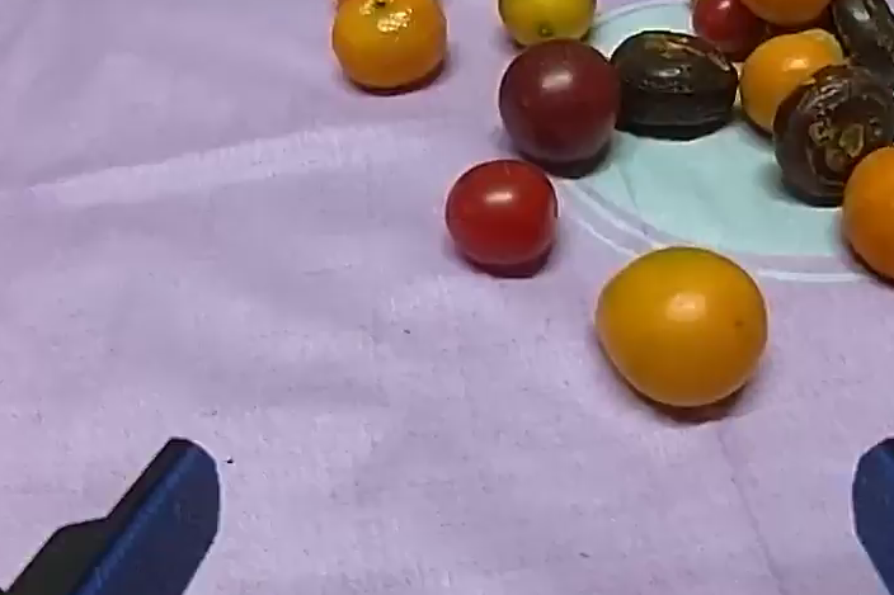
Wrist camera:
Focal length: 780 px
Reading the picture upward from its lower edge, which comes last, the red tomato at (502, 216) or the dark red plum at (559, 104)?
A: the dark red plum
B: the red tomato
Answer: A: the dark red plum
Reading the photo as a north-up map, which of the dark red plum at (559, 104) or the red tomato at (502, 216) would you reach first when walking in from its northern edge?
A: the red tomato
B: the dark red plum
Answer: B: the dark red plum
